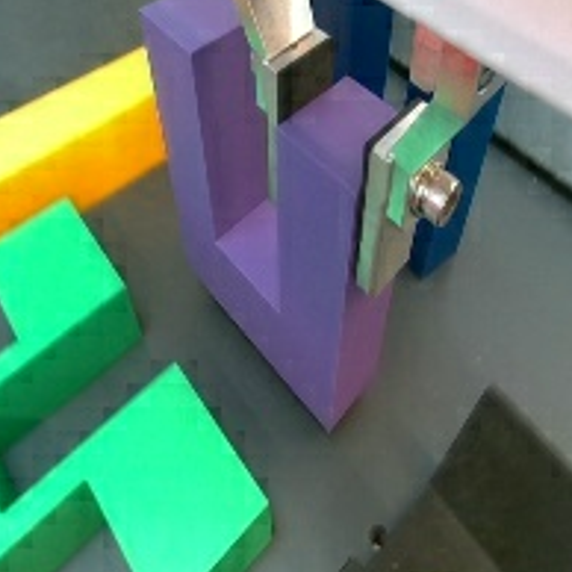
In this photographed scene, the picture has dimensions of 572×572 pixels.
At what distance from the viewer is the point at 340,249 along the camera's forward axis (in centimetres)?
14.0

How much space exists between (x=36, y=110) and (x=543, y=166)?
0.302 m

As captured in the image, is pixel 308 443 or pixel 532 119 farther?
pixel 532 119

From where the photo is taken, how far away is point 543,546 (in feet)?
0.525

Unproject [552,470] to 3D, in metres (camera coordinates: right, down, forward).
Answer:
(0.096, 0.050, 0.159)

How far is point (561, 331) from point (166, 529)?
20.4 centimetres

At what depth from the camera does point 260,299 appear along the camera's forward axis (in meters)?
0.201

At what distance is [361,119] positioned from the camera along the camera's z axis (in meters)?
0.142

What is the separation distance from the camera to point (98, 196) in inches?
11.09

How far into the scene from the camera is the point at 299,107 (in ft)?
0.474

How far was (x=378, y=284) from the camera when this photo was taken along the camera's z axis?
0.139 metres

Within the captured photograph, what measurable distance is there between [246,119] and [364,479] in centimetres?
12.5

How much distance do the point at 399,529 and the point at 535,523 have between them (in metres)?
0.050

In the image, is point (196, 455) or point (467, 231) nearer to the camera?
point (196, 455)

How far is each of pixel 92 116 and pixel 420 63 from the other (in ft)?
0.675

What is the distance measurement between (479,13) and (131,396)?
0.637 feet

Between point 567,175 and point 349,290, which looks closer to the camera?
point 349,290

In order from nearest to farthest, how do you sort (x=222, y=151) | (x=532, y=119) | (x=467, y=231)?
(x=222, y=151), (x=467, y=231), (x=532, y=119)

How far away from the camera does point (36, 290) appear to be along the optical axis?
0.693ft

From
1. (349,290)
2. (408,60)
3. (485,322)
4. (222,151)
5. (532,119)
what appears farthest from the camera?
(408,60)

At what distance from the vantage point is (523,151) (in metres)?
0.291

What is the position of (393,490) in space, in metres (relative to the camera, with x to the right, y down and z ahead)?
(0.046, 0.066, 0.193)

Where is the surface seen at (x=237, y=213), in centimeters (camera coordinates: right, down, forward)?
(-2.2, -2.5, 21.6)
